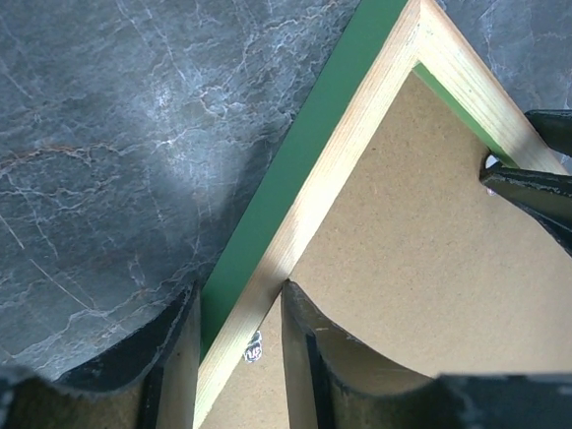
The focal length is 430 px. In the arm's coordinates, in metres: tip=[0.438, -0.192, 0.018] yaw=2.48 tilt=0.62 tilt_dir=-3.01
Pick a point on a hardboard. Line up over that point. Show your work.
Hardboard: at (432, 270)
Spot straight below the gripper: (241, 290)
Gap right in the picture ≈ 0.100 m
Gap up in the picture ≈ -0.020 m (as if seen from straight overhead; perspective puts the point's pixel above the landing spot)
Picture right, in the arm's axes = (cos(yaw), sin(yaw)) = (cos(2.48), sin(2.48)) = (-0.789, 0.614)
Picture up, in the arm's axes = (-sin(yaw), cos(yaw)) = (-0.614, -0.789)
Move = gap right * picture right + gap up * picture up = 0.100 * (-0.789, 0.614) + (-0.020) * (-0.614, -0.789) = (-0.067, 0.077) m
Goal = tip + move = (0.438, -0.192) + (-0.067, 0.077) = (0.371, -0.115) m
Length of the move = sqrt((-0.067)^2 + 0.077^2) = 0.102 m
Lined up to begin with (within 0.02 m)? 0.102 >= 0.02, so no
